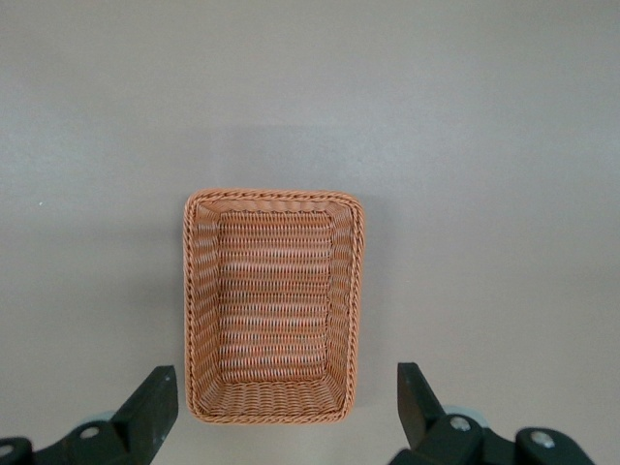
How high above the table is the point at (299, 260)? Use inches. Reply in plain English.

Its height is 0.0 inches.

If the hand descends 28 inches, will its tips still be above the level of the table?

no

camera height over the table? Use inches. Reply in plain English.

The camera is at 22.3 inches.

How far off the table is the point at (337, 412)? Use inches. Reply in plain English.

Its height is 2.2 inches.

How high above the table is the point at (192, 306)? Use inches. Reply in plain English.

Its height is 2.1 inches.

